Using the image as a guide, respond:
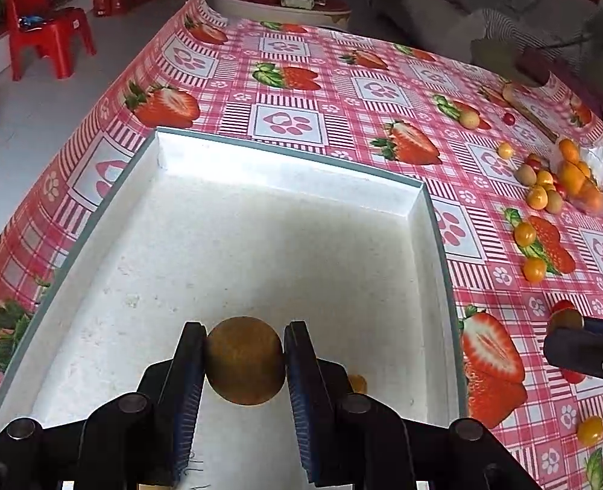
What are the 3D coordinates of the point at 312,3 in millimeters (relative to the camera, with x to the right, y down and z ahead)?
(89, -1134, 1504)

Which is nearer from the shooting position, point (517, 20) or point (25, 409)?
point (25, 409)

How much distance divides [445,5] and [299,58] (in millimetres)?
2112

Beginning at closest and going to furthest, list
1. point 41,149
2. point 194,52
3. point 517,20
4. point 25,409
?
point 25,409
point 194,52
point 41,149
point 517,20

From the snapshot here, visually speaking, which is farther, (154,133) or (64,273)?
(154,133)

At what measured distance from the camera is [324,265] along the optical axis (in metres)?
0.238

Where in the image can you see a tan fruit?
(245,360)

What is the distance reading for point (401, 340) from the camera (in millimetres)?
212

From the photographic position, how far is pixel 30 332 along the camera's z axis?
0.134 metres

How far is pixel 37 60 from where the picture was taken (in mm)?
1557

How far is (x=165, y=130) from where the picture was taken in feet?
0.826

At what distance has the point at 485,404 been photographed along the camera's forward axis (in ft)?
0.640

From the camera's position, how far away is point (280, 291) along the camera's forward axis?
21.8 centimetres

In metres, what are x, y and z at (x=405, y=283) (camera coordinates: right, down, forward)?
(0.070, 0.026, 0.244)

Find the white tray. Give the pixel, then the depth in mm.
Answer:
[417,193], 272 mm

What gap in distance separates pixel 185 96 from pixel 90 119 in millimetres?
149

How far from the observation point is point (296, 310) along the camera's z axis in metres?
0.212

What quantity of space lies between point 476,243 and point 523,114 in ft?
1.417

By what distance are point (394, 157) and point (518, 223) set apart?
0.137 metres
